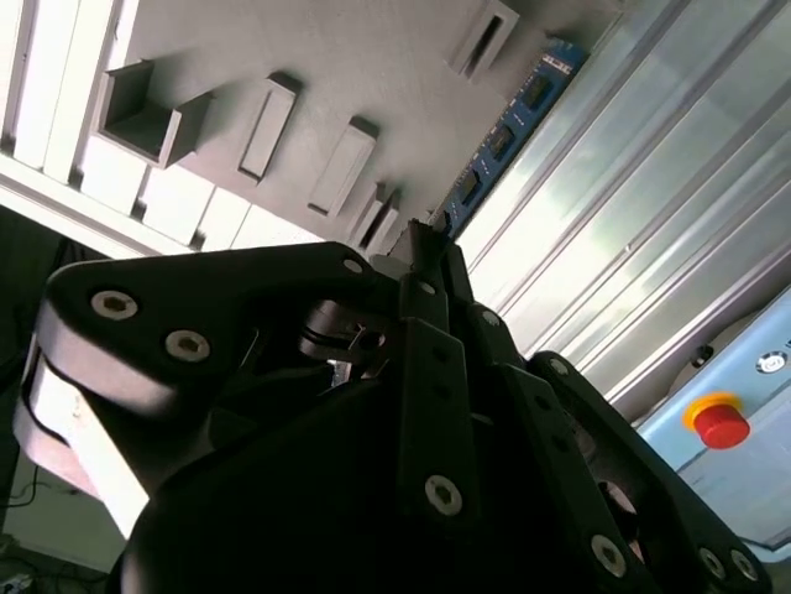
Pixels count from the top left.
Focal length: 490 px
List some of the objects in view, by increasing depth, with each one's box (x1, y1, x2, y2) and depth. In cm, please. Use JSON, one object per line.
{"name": "gray rectangular block", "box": [447, 0, 519, 83], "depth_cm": 22.5}
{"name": "gray slotted block", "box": [95, 61, 213, 168], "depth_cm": 25.9}
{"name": "gray rectangular block", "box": [309, 118, 377, 218], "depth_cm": 26.4}
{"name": "gray rectangular block", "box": [239, 73, 300, 183], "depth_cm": 27.2}
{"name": "red emergency stop button", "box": [693, 403, 750, 449], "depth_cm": 30.4}

